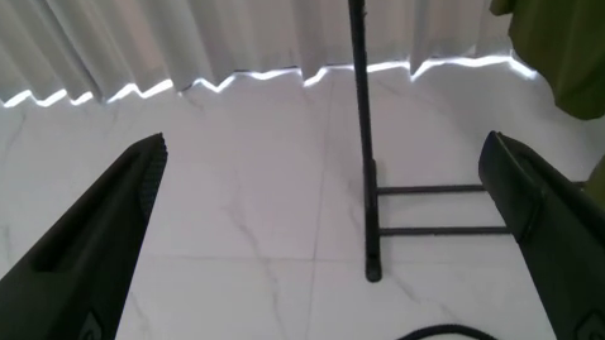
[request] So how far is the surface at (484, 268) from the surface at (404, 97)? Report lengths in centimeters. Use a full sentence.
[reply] The segment joining the surface at (484, 268) and the surface at (404, 97) has a length of 71.0 centimeters.
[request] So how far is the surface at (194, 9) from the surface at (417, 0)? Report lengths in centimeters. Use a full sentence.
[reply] The segment joining the surface at (194, 9) and the surface at (417, 0) has a length of 79.2 centimeters.
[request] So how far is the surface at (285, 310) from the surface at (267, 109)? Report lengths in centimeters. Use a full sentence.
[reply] The segment joining the surface at (285, 310) and the surface at (267, 109) has a length of 81.8 centimeters.
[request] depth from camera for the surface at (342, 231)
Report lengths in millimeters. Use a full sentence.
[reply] The distance from the camera to the surface at (342, 231) is 1155 millimeters.
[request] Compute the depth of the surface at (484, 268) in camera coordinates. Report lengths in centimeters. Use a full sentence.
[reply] In camera coordinates, the surface at (484, 268) has a depth of 102.3 centimeters.
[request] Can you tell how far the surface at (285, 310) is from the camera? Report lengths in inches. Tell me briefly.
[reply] The surface at (285, 310) sits 40.1 inches from the camera.
